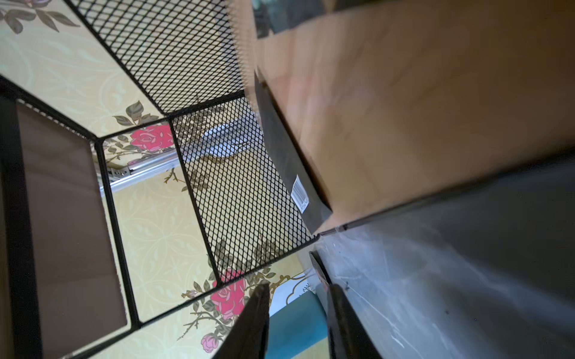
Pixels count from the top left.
Estimate depth: point (409, 311).
[A] 13 cm
[B] 9 cm
B

Camera distance of point (373, 331)?
[A] 9 cm
[B] 6 cm
[C] 15 cm
C

Which is closer to the camera if you compare point (101, 288) and point (278, 277)?
[A] point (101, 288)
[B] point (278, 277)
A

what depth is point (77, 186) at
[A] 149 cm
[B] 70 cm
[C] 15 cm
[D] 33 cm
C

Under 9 cm from the camera, point (369, 322)?
[A] No
[B] Yes
A

What's the distance to point (415, 267) from the camera position?
[A] 13 cm
[B] 7 cm
B

Roughly how far is point (77, 186) from point (409, 311) in the actual scene?
[A] 45 cm
[B] 23 cm
B

